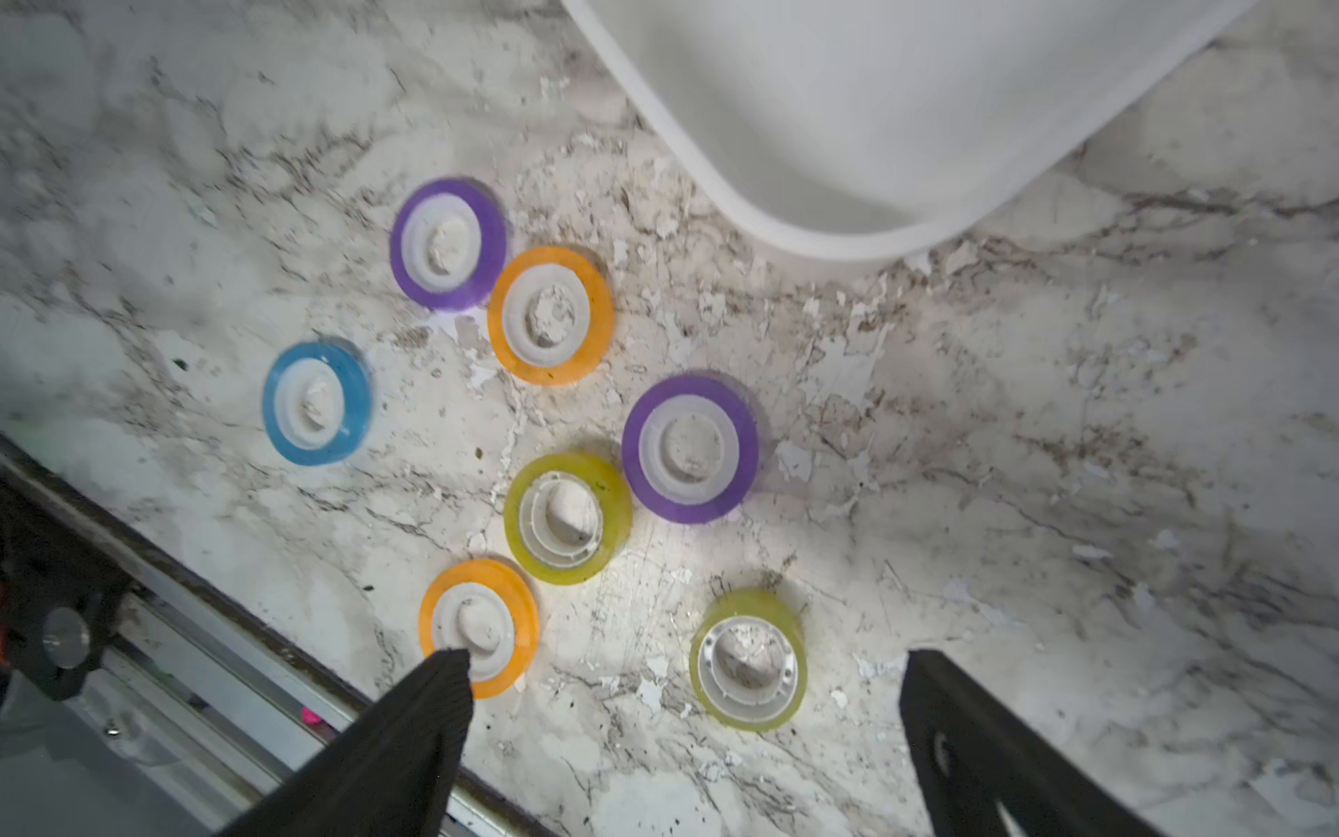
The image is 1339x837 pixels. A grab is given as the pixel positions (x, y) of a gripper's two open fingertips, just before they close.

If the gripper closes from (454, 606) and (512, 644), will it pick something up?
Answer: No

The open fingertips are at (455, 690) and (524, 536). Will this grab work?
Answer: No

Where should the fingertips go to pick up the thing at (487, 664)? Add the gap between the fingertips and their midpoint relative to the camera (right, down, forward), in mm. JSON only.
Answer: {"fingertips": [[444, 542], [531, 702]], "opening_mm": 76, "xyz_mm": [-82, 84, 206]}

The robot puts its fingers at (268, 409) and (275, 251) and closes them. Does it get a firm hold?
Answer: No

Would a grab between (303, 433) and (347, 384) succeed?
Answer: No

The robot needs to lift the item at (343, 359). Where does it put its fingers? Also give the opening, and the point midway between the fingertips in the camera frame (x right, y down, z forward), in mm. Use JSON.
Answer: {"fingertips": [[320, 488], [321, 321]], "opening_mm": 74, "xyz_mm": [-168, -5, 223]}

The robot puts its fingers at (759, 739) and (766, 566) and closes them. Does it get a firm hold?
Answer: Yes

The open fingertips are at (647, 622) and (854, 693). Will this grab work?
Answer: Yes

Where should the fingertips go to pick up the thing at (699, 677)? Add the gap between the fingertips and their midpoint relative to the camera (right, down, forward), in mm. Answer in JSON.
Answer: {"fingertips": [[668, 634], [832, 668]], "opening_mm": 63, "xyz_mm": [29, 84, 180]}

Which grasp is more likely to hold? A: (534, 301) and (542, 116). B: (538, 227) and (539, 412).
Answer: B

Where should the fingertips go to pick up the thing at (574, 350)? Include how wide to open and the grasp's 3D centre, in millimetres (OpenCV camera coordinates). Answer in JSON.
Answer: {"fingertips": [[521, 405], [581, 225]], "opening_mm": 75, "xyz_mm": [-52, -39, 199]}

